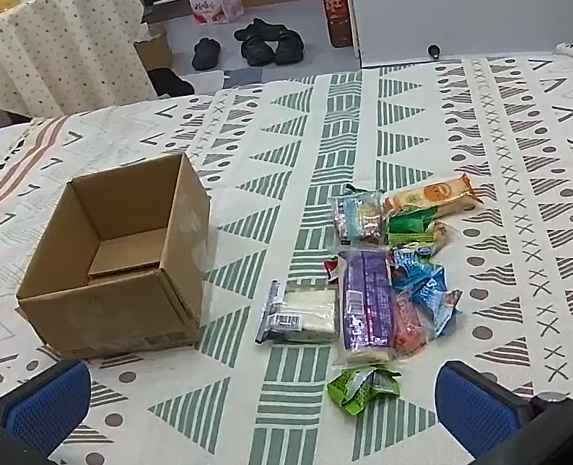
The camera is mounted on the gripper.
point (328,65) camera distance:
207.0 cm.
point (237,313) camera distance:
51.7 cm.
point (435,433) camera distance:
38.2 cm.
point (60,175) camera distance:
85.6 cm.
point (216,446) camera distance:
41.6 cm.
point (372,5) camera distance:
175.4 cm.
